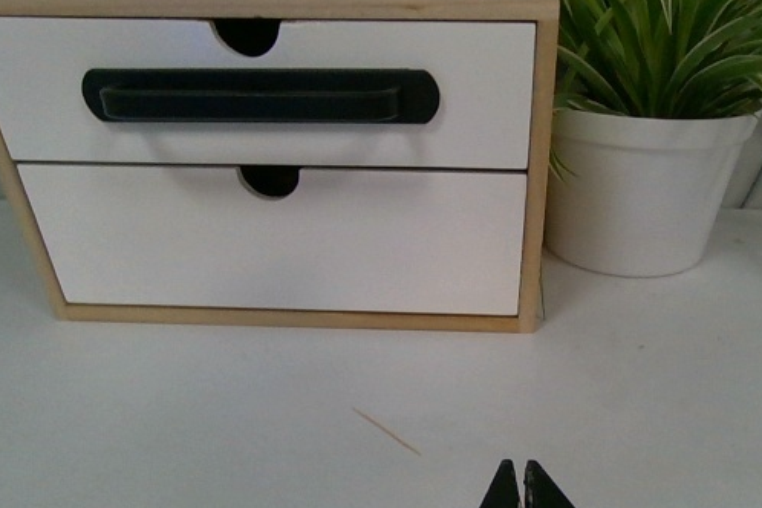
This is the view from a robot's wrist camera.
Along the gripper's pointing direction, how far is the fingertip plane from the white glossy black-handled drawer at pixel (484, 92)? Something like 286 mm.
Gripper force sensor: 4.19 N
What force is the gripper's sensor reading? 4.19 N
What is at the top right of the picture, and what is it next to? A green plant in a white pot is next to the drawer unit.
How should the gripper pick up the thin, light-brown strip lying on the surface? Pinch it gently near its middle.
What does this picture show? A small wooden-framed unit with two white drawers stands beside a potted green plant on a white surface, with dark gripper tips at the bottom edge.
